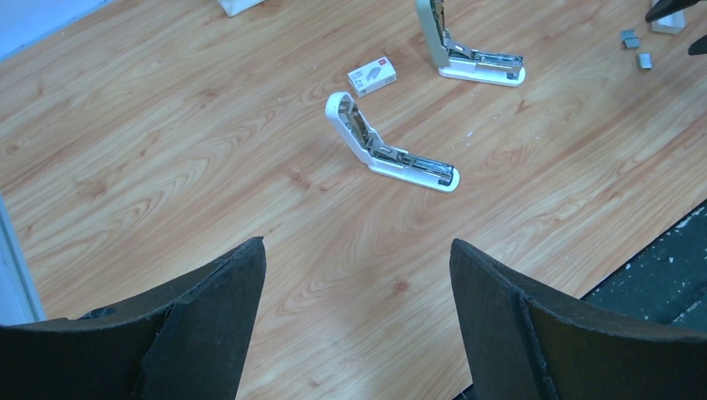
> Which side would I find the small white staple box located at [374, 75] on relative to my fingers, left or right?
right
